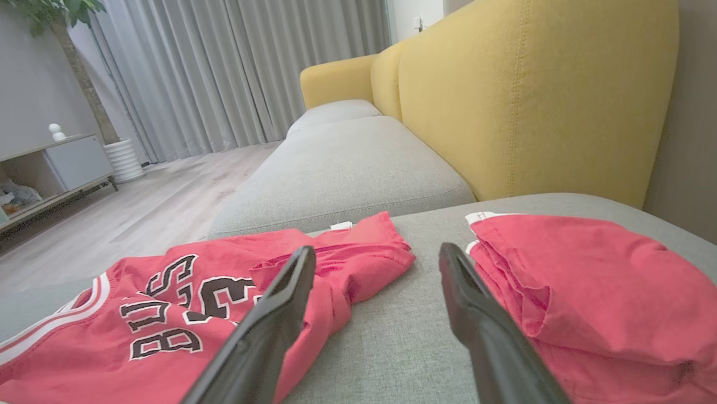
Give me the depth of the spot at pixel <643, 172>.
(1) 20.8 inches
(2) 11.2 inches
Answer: 1
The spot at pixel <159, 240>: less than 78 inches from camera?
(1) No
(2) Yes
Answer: 2
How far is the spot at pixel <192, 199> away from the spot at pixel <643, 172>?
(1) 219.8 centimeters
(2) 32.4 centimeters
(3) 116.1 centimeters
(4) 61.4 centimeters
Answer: 1
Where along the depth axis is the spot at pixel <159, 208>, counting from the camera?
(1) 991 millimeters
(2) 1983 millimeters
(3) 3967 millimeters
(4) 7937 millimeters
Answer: 2
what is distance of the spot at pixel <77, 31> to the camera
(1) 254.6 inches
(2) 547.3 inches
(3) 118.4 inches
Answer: 3
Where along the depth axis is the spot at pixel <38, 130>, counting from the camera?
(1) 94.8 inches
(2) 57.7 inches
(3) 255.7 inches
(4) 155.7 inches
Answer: 1
